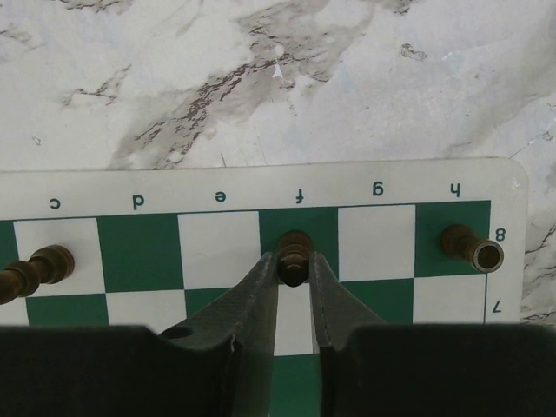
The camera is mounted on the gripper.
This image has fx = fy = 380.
The Euclidean distance from the flat green-and-white chessboard seen at (218, 197) to the point at (380, 89) measures 8.9 cm.
The range from the camera to the flat green-and-white chessboard seen at (218, 197) is 17.7 cm.
The straight-line distance between the point at (343, 76) and the point at (349, 64) is 0.6 cm.
Along the camera's viewing axis, the point at (343, 76) is 16.8 cm out.
The point at (211, 246) sits 18.0 cm from the camera.
As far as I can tell, the point at (349, 64) is 16.7 cm from the camera.
The camera is separated from the point at (58, 87) by 17.3 cm.
Going straight from the point at (281, 259) to the point at (58, 87) covers 12.4 cm.
